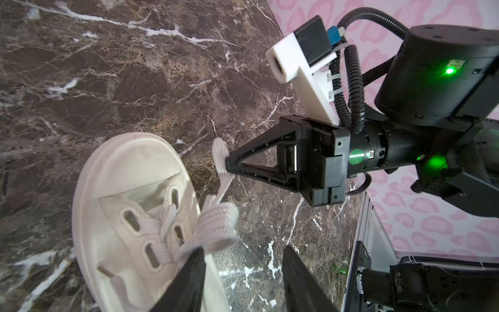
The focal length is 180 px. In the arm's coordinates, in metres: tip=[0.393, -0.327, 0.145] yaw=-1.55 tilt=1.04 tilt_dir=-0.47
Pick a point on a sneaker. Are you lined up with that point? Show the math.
Sneaker: at (139, 225)
Spot straight below the gripper: (228, 255)
Error right in the image: about -0.037 m
Error up in the image: about 0.017 m
Image right, in the arm's axes = (cos(yaw), sin(yaw)) = (cos(-1.55), sin(-1.55)) = (0.021, -1.000)
Image up, in the arm's axes = (-sin(yaw), cos(yaw)) = (1.000, 0.021)
Move = error right * image right + error up * image up = -0.037 * (0.021, -1.000) + 0.017 * (1.000, 0.021) = (0.016, 0.037) m
Target = tip + move = (0.393, -0.327) + (0.016, 0.037) = (0.409, -0.290) m
Length of the move = sqrt(0.016^2 + 0.037^2) = 0.040 m
Lined up (within 0.02 m)? 0.040 >= 0.02, so no
